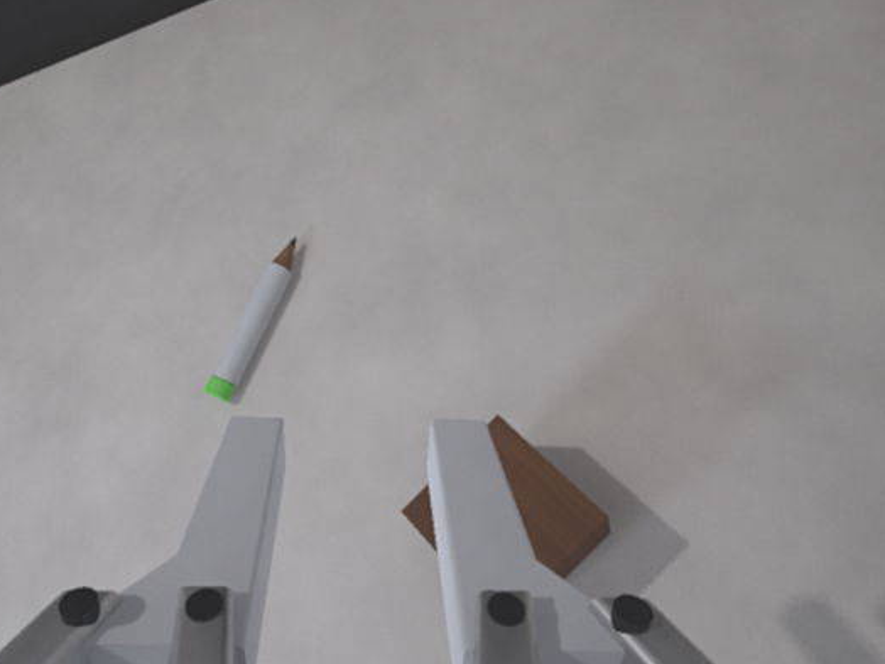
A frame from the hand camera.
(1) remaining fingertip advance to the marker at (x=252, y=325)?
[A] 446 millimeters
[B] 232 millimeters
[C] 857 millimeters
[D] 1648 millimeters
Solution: B
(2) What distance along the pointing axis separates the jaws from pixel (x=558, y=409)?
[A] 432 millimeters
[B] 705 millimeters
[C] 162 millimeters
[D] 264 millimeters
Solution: C
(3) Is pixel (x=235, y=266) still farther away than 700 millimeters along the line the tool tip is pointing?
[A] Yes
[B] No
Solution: B
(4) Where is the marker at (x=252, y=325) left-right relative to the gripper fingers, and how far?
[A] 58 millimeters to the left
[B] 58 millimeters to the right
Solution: A
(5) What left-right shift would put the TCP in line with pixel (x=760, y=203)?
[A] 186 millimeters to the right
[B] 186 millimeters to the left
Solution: A
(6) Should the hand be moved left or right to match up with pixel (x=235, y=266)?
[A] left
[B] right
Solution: A
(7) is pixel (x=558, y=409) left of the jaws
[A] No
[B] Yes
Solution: A
